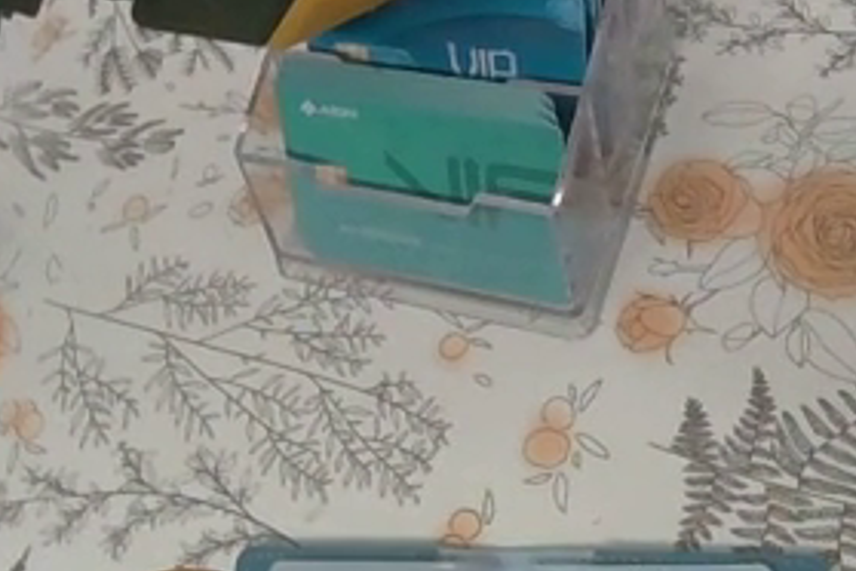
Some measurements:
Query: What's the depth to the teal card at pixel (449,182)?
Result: It's 0.335 m away.
